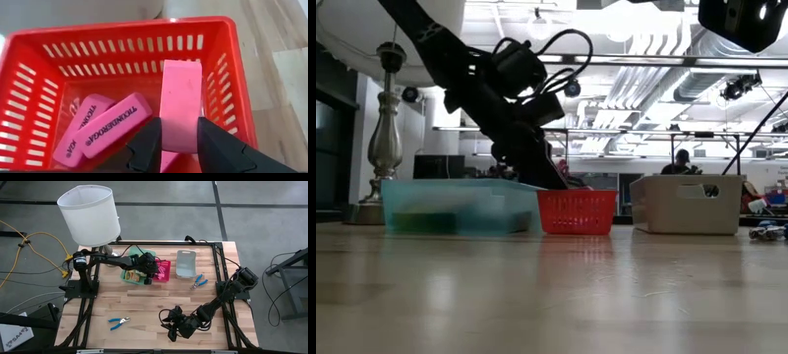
How far into the scene is the red slotted plastic basket at (x=229, y=98), counting from the camera, in millimeters? Number only.

122

what depth is the spot at pixel (x=276, y=147) at
Use millimeters. Number only.

151

Roughly how far is the pink rubber eraser block at (x=180, y=113) from the spot at pixel (x=196, y=29) in the actual scene, in millimeters? Number only.

60

